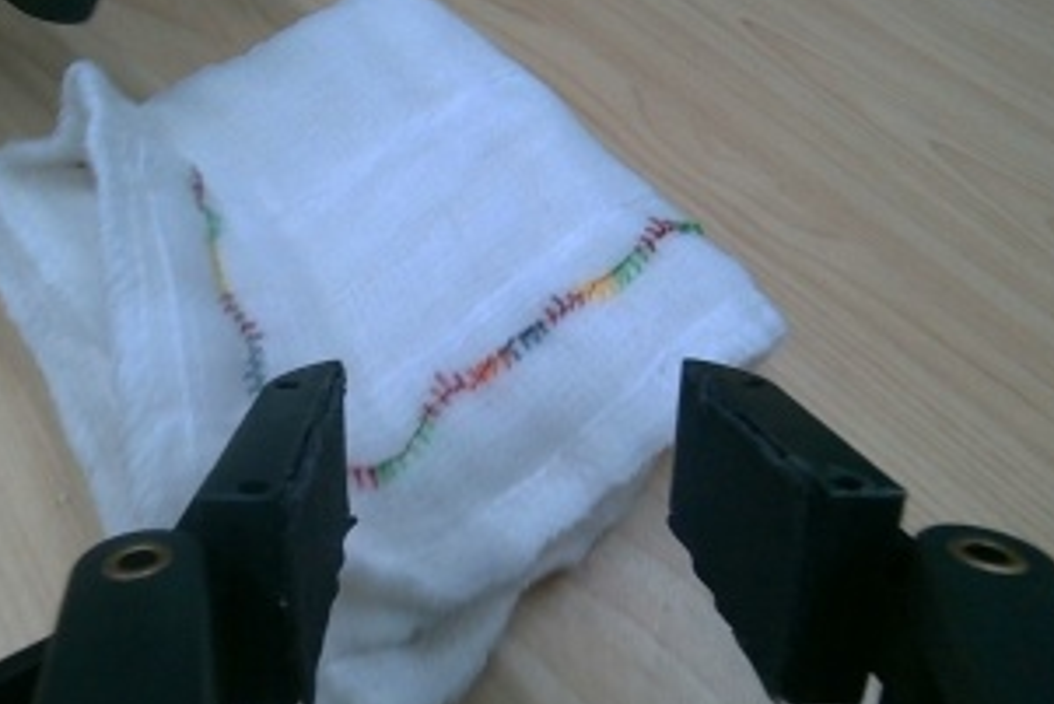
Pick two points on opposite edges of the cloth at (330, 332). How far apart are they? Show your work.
Real size: about 13.2 cm
Endpoints: (70, 72), (563, 565)
Apparent size = sqrt((563 - 70)^2 + (565 - 72)^2) = 697 px
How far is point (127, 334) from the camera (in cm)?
10.8
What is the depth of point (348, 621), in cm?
12.6
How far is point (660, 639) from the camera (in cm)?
14.4
